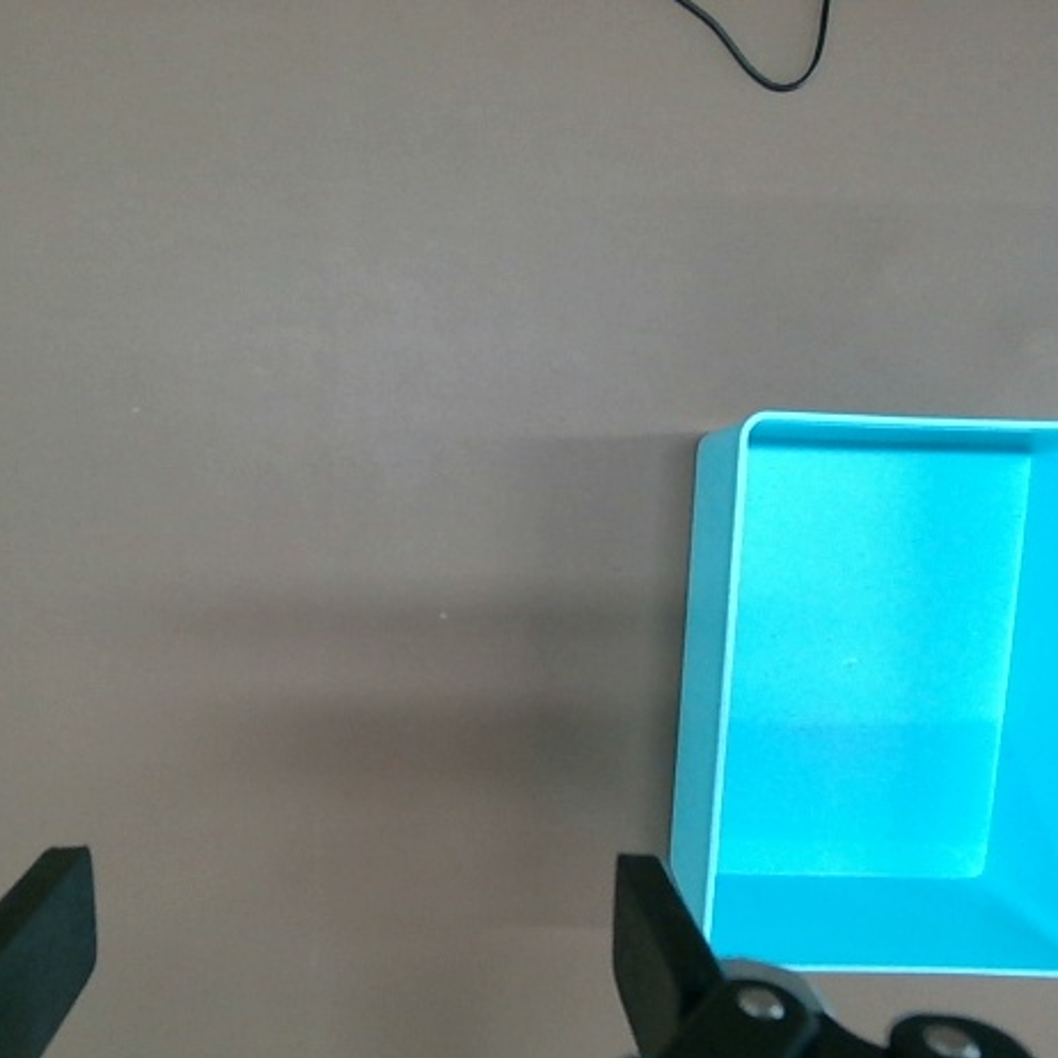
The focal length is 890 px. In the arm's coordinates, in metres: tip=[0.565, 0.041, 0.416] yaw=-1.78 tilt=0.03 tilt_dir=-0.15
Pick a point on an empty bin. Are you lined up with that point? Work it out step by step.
Empty bin: pixel (701, 688)
Where the gripper would land: (401, 590)
Gap right in the picture ~ 0.181 m
Gap up in the picture ~ -0.056 m
Picture right, in the arm's axes = (cos(yaw), sin(yaw)) = (cos(-1.78), sin(-1.78)) = (-0.208, -0.978)
Picture up, in the arm's axes = (-sin(yaw), cos(yaw)) = (0.978, -0.208)
Move = gap right * picture right + gap up * picture up = 0.181 * (-0.208, -0.978) + (-0.056) * (0.978, -0.208) = (-0.092, -0.165) m
New position = tip + move = (0.565, 0.041) + (-0.092, -0.165) = (0.473, -0.124) m
Length of the move = sqrt((-0.092)**2 + (-0.165)**2) = 0.189 m
Lined up (within 0.02 m)? 0.189 >= 0.02, so no
